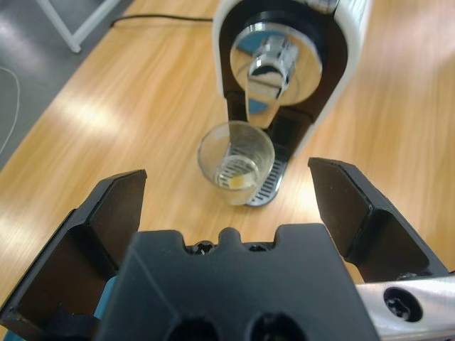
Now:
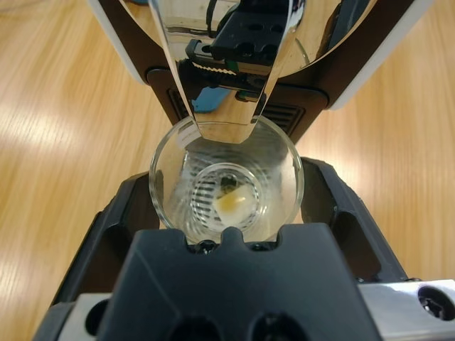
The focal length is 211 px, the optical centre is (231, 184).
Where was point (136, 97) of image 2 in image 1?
[203, 103]
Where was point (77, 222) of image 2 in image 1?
[151, 173]
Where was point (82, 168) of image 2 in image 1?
[160, 141]
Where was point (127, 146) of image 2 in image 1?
[191, 132]
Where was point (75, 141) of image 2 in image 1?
[159, 123]
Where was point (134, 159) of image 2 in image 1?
[194, 141]
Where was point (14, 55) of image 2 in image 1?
[126, 59]
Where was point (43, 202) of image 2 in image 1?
[132, 157]
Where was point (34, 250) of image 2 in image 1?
hidden
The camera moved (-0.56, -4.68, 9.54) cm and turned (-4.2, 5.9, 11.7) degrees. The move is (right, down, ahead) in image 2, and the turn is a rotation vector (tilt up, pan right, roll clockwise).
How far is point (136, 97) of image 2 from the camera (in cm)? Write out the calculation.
Same point in image 1: (203, 103)
Lens distortion: small
Without the rotation = (203, 103) rotated by (4.2, -5.9, -11.7) degrees = (161, 93)
Shift in x = 161 − 136 = 25 px
Pixels from centre = 161 − 231 = -70 px
Depth = (focal length × move right − pixels from centre × move ahead) ÷ shift = (211 × (-0.56) − (-70) × 9.54) ÷ 25 = (-118.16 − (-667.8)) ÷ 25 = 549.64 ÷ 25 = 22.0 cm
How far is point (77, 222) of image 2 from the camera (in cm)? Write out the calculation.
Same point in image 1: (151, 173)
Lens distortion: small
Without the rotation = (151, 173) rotated by (4.2, -5.9, -11.7) degrees = (123, 176)
Shift in x = 123 − 77 = 46 px
Pixels from centre = 123 − 231 = -108 px
Depth = (focal length × move right − pixels from centre × move ahead) ÷ shift = (211 × (-0.56) − (-108) × 9.54) ÷ 46 = (-118.16 − (-1030.32)) ÷ 46 = 912.16 ÷ 46 = 19.8 cm
